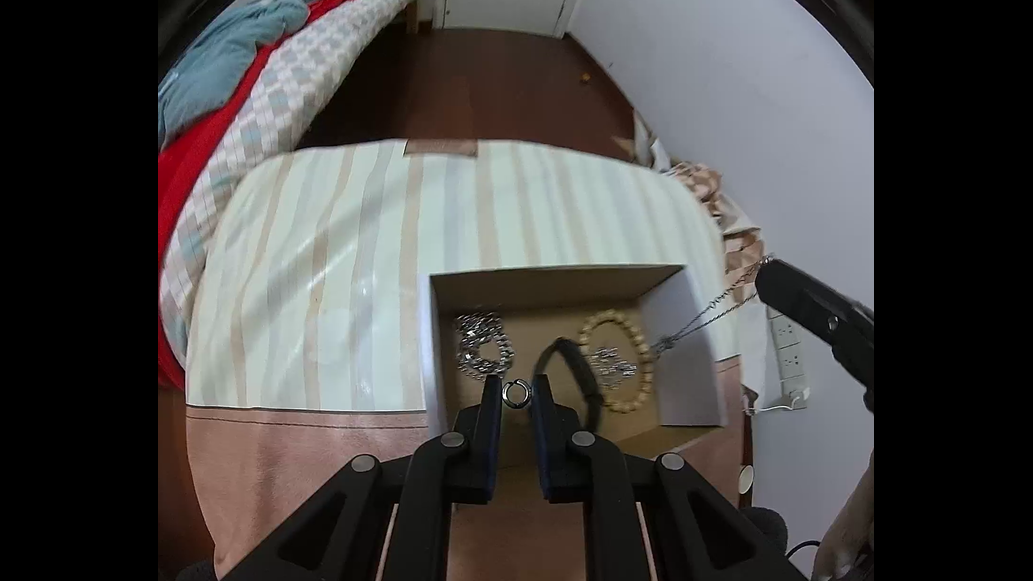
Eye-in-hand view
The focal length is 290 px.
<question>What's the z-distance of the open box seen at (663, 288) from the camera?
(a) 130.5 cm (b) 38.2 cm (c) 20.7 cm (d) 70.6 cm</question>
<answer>c</answer>
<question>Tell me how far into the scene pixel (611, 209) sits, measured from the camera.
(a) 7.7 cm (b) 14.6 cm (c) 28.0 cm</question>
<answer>c</answer>
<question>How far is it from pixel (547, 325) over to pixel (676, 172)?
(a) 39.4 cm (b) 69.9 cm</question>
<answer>b</answer>
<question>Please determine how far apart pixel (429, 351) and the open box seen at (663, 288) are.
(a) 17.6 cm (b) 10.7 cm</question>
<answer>a</answer>
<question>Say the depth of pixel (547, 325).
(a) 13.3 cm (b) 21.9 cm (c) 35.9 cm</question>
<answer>b</answer>
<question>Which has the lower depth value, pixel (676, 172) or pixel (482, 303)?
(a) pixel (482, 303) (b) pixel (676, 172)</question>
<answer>a</answer>
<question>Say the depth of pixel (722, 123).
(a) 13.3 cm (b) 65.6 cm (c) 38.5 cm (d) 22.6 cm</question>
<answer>b</answer>
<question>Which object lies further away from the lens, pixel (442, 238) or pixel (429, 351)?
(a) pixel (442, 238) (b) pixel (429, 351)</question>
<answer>a</answer>
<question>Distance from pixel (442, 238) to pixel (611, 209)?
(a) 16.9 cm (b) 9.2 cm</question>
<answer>a</answer>
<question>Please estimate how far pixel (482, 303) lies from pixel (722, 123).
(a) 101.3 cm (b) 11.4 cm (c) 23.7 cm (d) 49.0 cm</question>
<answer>a</answer>
